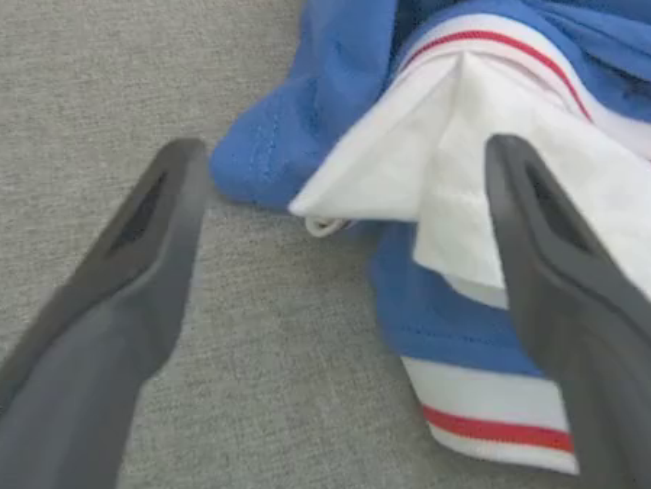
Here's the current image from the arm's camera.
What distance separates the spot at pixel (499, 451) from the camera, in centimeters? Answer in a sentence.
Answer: The distance between the lens and the spot at pixel (499, 451) is 16.7 centimeters.
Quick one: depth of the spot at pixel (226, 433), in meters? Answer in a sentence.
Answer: In camera coordinates, the spot at pixel (226, 433) has a depth of 0.171 meters.
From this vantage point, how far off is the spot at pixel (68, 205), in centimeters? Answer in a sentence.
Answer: The camera is separated from the spot at pixel (68, 205) by 19.3 centimeters.
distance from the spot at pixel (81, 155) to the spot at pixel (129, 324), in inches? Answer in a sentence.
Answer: The spot at pixel (81, 155) and the spot at pixel (129, 324) sit about 5.2 inches from each other.
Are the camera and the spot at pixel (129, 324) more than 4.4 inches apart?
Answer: no
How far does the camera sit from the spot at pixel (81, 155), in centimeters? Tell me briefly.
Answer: The depth of the spot at pixel (81, 155) is 20.1 centimeters.
